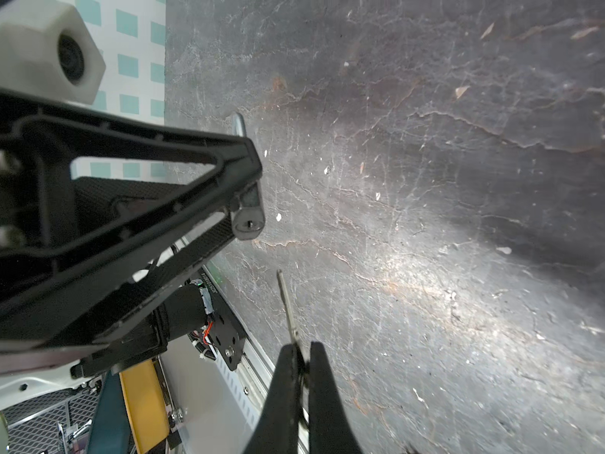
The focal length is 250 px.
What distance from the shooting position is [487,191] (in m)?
0.124

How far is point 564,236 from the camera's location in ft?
0.351

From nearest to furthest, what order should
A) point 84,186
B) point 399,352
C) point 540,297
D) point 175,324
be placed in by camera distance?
point 84,186 < point 540,297 < point 399,352 < point 175,324

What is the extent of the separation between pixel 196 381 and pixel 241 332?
251mm

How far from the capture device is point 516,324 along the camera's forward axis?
0.407 ft

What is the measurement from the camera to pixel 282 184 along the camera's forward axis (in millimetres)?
235

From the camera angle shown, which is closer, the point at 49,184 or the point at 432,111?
the point at 49,184

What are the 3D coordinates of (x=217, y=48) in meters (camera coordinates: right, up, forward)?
(-0.097, 0.190, 0.283)

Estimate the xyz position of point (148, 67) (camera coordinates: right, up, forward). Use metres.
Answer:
(-0.285, 0.276, 0.461)

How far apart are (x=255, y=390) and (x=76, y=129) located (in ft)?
1.083

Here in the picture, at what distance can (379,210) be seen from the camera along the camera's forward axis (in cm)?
16.7

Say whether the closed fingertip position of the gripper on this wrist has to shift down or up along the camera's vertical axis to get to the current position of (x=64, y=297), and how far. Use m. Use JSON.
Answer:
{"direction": "up", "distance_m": 0.031}

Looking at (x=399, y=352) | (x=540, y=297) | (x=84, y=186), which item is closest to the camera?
(x=84, y=186)

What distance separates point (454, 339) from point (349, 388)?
101 millimetres

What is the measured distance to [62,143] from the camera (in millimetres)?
78

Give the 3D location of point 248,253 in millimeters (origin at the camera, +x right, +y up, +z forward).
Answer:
(-62, -28, 295)

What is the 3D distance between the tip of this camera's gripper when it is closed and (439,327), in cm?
9.8

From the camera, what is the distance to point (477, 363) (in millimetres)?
139

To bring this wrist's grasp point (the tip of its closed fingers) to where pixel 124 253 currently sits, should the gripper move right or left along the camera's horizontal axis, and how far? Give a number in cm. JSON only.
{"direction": "left", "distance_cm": 4.7}

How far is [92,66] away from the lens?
0.414 feet

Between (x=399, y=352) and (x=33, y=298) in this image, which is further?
(x=399, y=352)

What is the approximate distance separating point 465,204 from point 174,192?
0.135 m

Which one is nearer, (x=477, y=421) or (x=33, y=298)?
(x=33, y=298)

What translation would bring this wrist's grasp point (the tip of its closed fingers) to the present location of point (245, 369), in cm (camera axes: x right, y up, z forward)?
(-7.3, -12.6, 24.4)

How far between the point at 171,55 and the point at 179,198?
41.9 cm

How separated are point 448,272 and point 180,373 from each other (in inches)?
23.99

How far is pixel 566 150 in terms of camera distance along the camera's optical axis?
10.2cm
